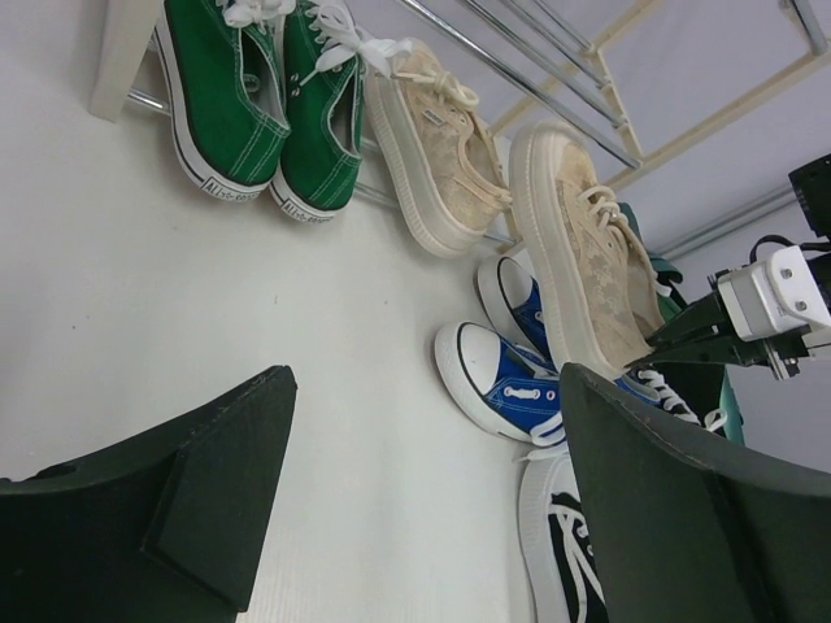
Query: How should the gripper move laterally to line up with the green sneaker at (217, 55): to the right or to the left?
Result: left
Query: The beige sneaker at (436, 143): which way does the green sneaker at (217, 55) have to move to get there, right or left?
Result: right
